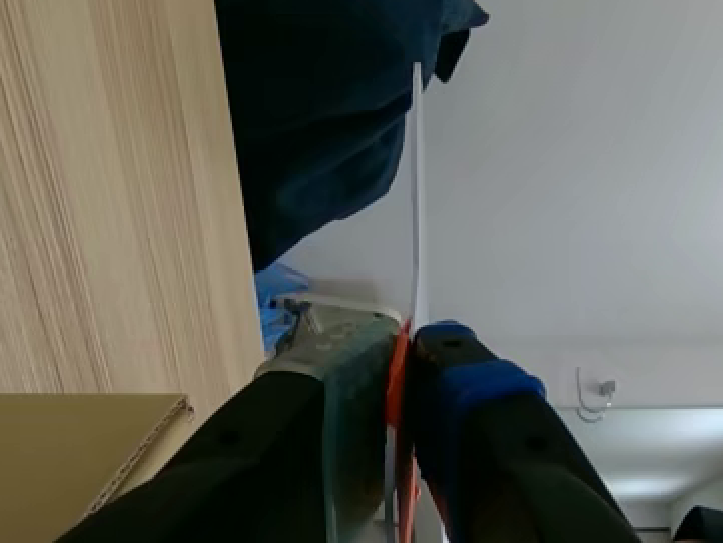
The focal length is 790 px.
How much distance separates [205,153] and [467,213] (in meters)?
1.35

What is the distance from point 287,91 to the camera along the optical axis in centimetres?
54.5

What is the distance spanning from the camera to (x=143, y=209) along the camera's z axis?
388 mm

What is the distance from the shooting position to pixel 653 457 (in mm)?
2642

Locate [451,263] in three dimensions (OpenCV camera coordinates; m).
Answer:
(0.232, -0.020, 1.998)

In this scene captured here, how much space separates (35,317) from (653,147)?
1375 mm

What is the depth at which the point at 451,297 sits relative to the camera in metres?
2.19

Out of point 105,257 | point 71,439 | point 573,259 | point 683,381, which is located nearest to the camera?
point 71,439

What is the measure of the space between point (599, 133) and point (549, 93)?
153 millimetres

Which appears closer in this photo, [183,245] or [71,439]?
[71,439]

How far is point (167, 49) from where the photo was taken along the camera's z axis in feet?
1.38

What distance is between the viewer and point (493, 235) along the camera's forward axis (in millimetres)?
1856

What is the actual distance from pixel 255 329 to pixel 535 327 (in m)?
1.88

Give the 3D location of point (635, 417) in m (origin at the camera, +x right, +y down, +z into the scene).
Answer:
(0.885, 0.472, 2.421)

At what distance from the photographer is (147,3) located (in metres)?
0.40

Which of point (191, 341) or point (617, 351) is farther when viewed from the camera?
point (617, 351)

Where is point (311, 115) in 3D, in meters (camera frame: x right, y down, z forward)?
(-0.032, -0.106, 0.557)

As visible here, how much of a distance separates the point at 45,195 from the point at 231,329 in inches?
7.60

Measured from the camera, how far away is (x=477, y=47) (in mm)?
1296

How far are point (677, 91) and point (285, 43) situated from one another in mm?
1003

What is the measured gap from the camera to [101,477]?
0.15m

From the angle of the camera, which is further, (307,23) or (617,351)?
(617,351)

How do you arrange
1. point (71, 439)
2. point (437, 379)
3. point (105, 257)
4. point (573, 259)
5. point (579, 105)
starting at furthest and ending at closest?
point (573, 259), point (579, 105), point (105, 257), point (71, 439), point (437, 379)
